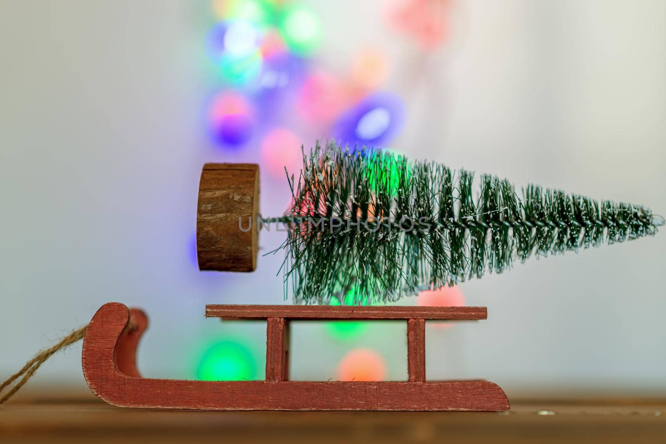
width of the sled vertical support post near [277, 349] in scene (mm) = 6
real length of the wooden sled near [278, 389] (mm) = 118
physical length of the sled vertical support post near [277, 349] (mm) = 18
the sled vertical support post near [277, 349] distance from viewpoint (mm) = 197
